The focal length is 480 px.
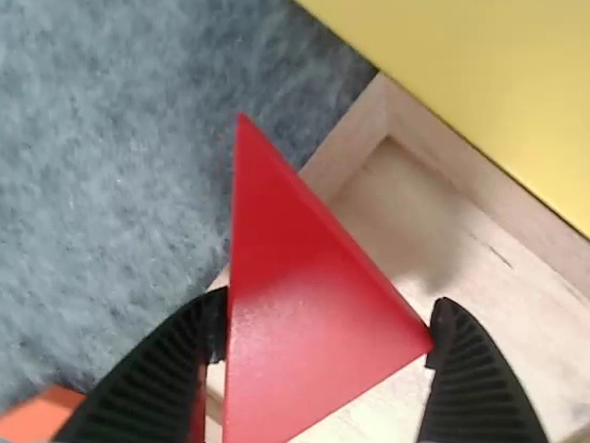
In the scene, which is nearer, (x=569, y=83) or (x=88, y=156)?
(x=569, y=83)

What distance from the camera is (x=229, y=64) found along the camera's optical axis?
12.8 cm

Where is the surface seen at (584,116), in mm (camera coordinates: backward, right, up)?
(-114, 69, 25)

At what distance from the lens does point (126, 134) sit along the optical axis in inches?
5.56

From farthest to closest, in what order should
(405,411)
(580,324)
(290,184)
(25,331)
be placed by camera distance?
(25,331), (405,411), (580,324), (290,184)

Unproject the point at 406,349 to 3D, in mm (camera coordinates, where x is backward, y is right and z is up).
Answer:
(-112, 26, -30)

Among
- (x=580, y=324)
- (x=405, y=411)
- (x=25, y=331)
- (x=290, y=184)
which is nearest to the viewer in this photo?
(x=290, y=184)

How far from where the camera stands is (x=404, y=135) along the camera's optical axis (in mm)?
117

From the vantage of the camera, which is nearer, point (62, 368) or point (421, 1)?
point (421, 1)

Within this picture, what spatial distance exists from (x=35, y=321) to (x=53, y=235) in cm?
3.7

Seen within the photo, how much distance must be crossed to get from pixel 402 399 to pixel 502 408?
0.218ft

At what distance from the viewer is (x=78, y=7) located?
0.132 meters

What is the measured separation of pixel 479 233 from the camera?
126mm

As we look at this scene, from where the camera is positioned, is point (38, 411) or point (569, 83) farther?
point (38, 411)

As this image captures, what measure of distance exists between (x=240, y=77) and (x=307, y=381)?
80 millimetres

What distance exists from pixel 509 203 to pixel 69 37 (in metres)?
0.125

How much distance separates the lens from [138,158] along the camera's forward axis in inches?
5.63

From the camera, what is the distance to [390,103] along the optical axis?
0.376 ft

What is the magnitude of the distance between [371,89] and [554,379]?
0.319 ft

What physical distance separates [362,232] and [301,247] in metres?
0.033

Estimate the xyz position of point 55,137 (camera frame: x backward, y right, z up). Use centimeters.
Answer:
(-14.6, -7.2, 2.5)

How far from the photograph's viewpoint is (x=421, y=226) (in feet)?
0.424

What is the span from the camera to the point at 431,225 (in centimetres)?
12.8
